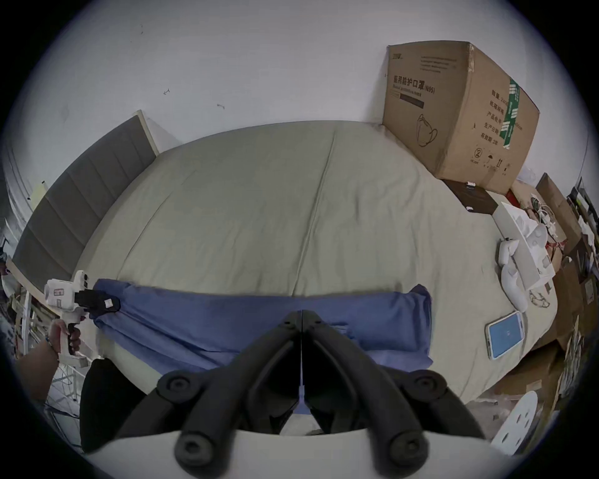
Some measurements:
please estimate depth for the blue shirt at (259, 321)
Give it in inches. Roughly 9in from the viewpoint.
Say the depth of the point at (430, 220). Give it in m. About 0.34m.
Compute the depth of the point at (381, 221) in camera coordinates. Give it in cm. Around 35cm.
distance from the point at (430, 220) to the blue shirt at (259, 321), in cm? About 41cm.
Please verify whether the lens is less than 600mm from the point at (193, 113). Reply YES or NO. NO
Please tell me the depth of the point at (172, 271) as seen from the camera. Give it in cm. Close to 30cm.
